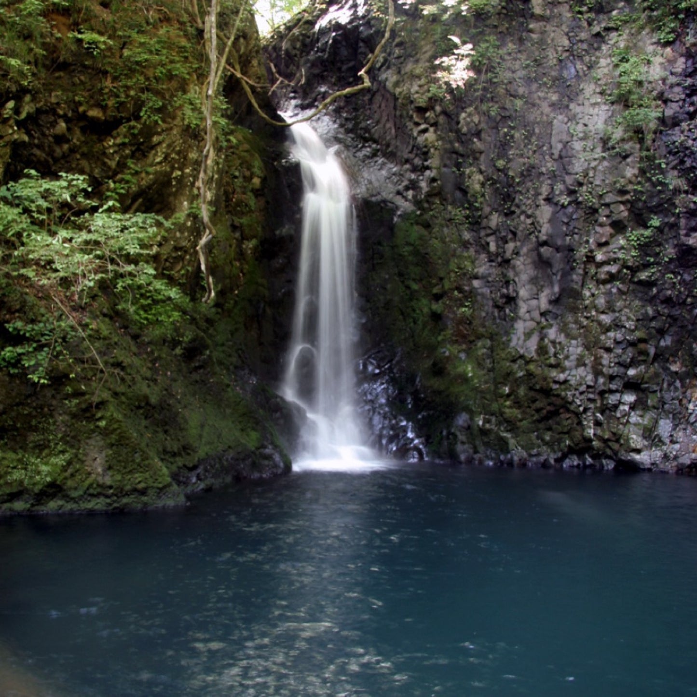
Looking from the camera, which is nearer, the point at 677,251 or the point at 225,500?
the point at 225,500

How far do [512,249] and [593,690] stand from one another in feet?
35.4

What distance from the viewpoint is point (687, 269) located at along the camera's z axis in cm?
1301

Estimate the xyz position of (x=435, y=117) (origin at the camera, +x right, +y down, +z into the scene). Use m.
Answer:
(1.93, -5.14, 15.32)

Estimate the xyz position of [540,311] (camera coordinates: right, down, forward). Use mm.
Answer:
(3823, -730, 13695)

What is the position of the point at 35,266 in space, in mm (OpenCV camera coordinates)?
(-3714, -969, 8172)

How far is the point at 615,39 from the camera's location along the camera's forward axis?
49.8ft

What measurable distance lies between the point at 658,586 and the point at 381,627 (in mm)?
2854

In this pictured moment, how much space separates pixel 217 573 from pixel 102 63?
25.2 feet

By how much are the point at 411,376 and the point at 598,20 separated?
921 centimetres

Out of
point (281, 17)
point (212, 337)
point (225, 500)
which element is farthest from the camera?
point (281, 17)

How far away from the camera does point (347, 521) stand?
8.27m

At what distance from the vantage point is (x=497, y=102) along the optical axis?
50.4 ft

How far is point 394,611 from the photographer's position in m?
5.68

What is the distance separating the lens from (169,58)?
10.6 metres

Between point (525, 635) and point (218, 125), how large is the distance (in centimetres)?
929

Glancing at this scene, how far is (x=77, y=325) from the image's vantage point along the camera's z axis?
803 centimetres

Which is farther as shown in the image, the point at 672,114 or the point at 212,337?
the point at 672,114

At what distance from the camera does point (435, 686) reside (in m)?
4.49

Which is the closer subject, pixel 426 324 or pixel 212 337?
pixel 212 337

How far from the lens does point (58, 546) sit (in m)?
6.82

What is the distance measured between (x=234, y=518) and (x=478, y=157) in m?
10.2

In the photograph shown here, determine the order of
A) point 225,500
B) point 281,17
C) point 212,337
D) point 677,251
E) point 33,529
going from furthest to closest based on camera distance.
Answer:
point 281,17, point 677,251, point 212,337, point 225,500, point 33,529
